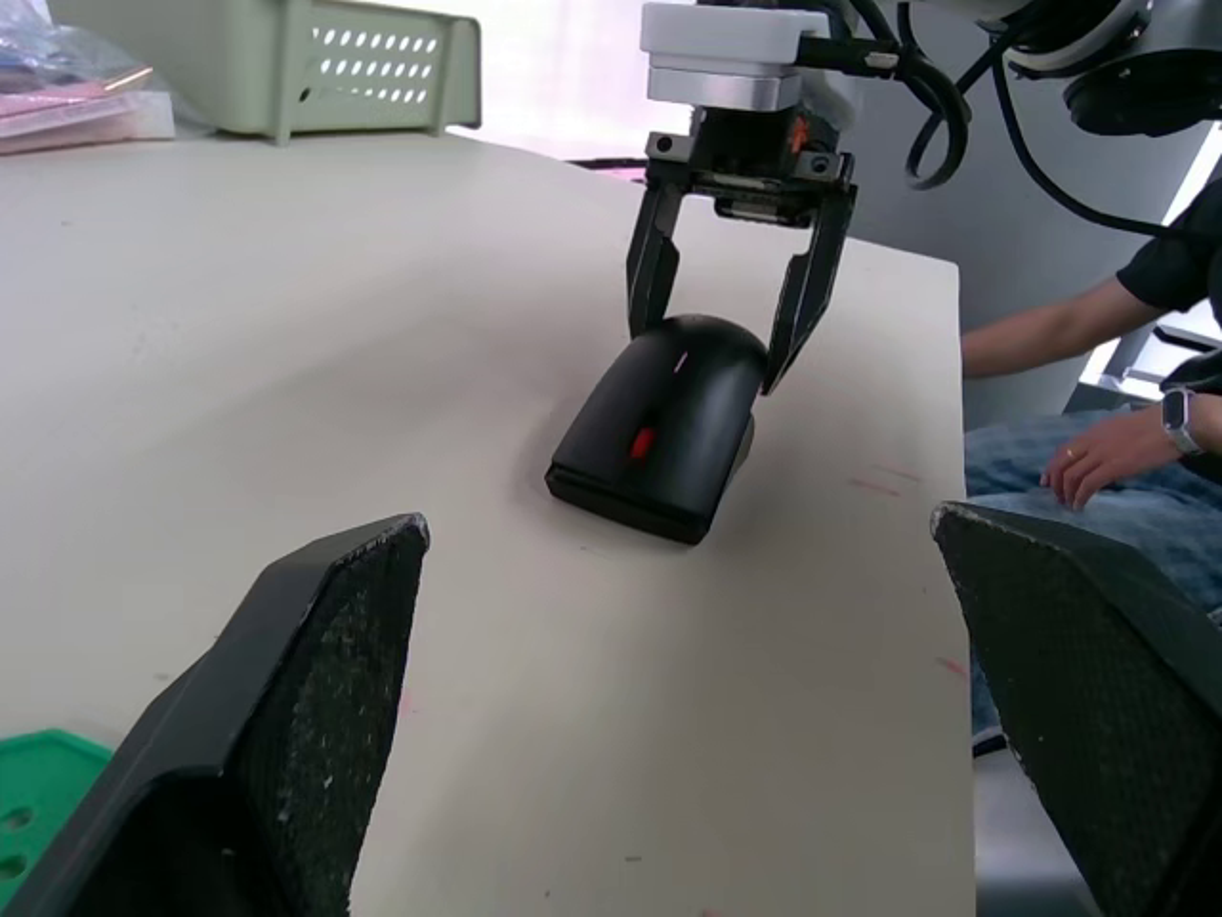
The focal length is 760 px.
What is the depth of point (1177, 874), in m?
0.061
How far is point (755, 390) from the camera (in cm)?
28.6
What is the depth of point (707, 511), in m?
0.243
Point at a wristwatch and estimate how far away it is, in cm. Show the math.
Location: (1177, 402)
Opposite edges: (1174, 390), (1187, 456)
Size in pixels = √((1187 − 1174)² + (456 − 390)²) = 67 px
Actual size ≈ 7.3 cm
Depth = focal length × actual size / size in pixels = 760 × 7.3 / 67 = 82.8 cm
